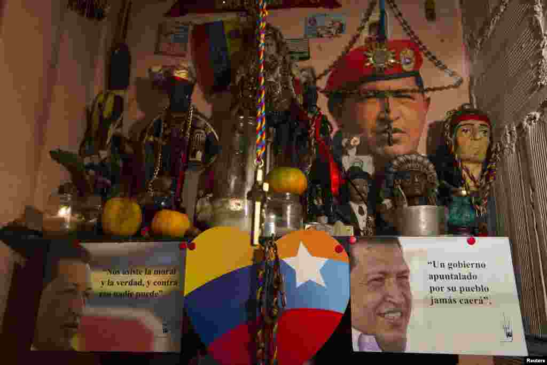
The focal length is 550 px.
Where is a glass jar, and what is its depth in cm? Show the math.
Location: (235, 173)
Edge pixels: (229, 226), (242, 112)
Apparent span = sqrt((242 - 229)^2 + (226 - 112)^2) = 115 px
Actual span ≈ 21.5 cm
Distance = focal length * actual span / apparent span = 550 * 21.5 / 115 = 102.8 cm
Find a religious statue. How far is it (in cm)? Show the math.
Location: (274, 97)
Edge pixels: (267, 24), (293, 166)
Apparent span = sqrt((293 - 267)^2 + (166 - 24)^2) = 144 px
Actual span ≈ 29.0 cm
Distance = focal length * actual span / apparent span = 550 * 29.0 / 144 = 110.8 cm
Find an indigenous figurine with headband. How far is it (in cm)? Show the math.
Location: (466, 167)
Edge pixels: (463, 234), (468, 104)
Apparent span = sqrt((468 - 463)^2 + (234 - 104)^2) = 130 px
Actual span ≈ 25.3 cm
Distance = focal length * actual span / apparent span = 550 * 25.3 / 130 = 107.0 cm
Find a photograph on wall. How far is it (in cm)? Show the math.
Location: (435, 296)
Edge pixels: (351, 286), (518, 305)
Apparent span = sqrt((518 - 351)^2 + (305 - 286)^2) = 168 px
Actual span ≈ 26.8 cm
Distance = focal length * actual span / apparent span = 550 * 26.8 / 168 = 87.7 cm
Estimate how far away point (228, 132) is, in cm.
107.8
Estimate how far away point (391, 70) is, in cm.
125.3
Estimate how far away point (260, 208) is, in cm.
89.5
